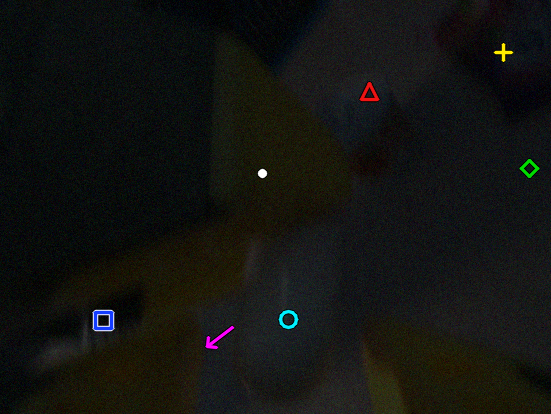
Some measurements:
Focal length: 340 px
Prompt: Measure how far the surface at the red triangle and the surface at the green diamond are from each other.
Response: Straight line: 12.9 cm.

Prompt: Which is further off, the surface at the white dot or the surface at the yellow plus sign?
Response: Farther: the surface at the yellow plus sign

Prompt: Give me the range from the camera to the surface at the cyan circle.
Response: Close to 6.9 cm.

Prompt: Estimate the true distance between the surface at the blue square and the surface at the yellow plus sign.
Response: Approximately 30.0 cm.

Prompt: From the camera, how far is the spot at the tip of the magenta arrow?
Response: 33.7 cm.

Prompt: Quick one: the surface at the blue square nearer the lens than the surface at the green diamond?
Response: Yes

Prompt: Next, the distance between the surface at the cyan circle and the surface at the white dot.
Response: Roughly 3.1 cm in a straight line.

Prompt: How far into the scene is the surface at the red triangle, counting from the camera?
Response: 27.8 cm.

